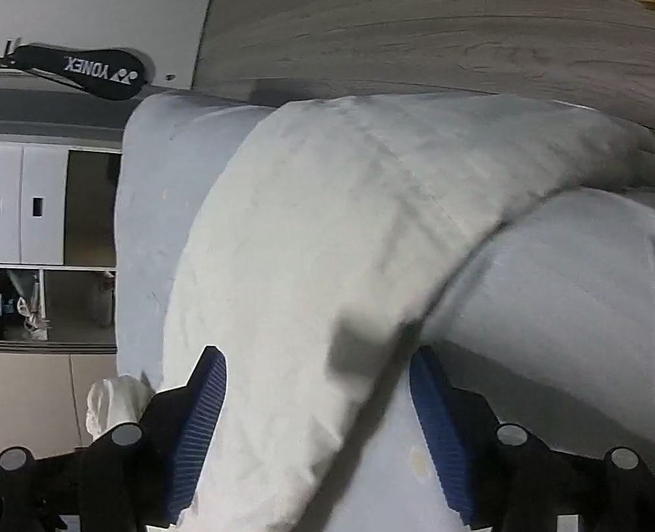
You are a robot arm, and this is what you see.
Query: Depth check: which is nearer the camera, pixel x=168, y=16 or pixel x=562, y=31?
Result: pixel x=562, y=31
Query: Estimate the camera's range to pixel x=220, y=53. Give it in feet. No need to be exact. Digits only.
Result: 5
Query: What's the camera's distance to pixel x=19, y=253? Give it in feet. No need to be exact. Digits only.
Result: 4
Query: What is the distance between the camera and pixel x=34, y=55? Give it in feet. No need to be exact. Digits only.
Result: 4
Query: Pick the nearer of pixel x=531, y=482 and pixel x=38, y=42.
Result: pixel x=531, y=482
